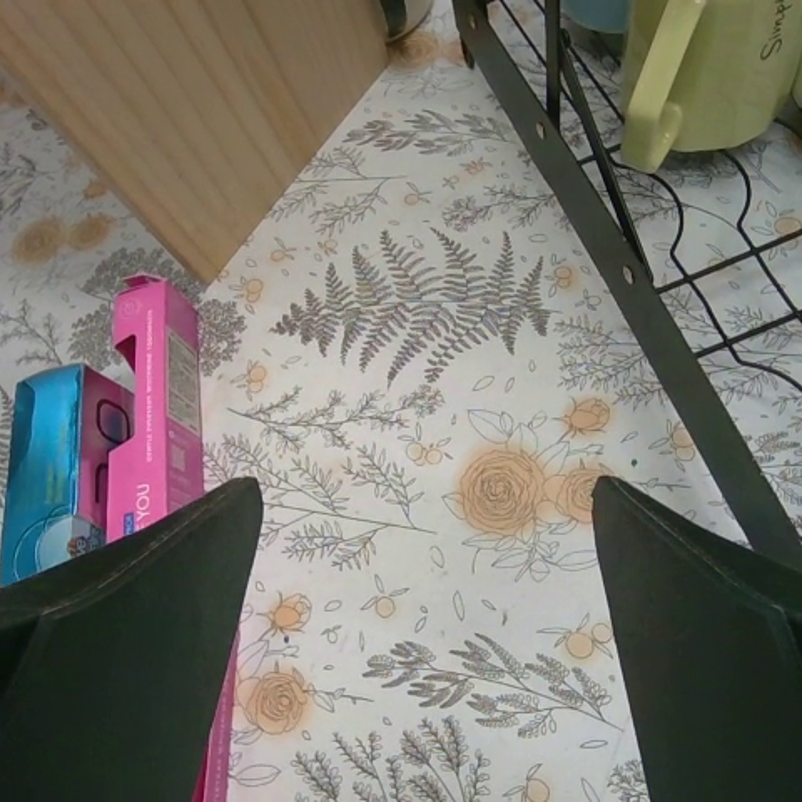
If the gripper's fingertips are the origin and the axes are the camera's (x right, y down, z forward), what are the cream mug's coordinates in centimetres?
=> (12.5, -17.1, 13.8)
